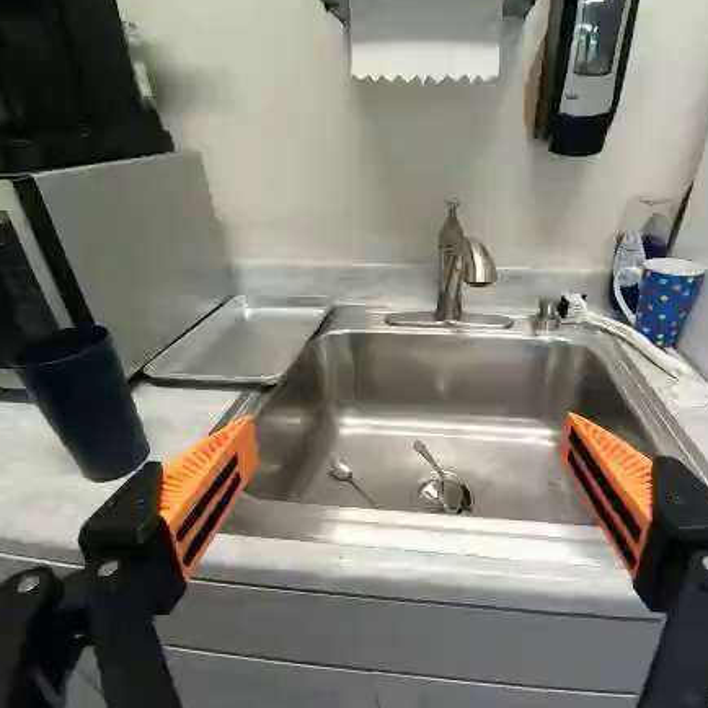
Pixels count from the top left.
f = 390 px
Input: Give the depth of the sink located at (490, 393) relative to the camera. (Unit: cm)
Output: 79.0 cm
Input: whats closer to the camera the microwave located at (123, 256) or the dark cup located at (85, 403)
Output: the dark cup
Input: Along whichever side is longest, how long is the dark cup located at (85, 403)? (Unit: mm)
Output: 182 mm
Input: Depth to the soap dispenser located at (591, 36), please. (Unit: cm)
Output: 56.2 cm
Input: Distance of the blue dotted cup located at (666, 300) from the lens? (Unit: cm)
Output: 65.0 cm
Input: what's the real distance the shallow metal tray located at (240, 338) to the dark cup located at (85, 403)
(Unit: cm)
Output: 33.8 cm
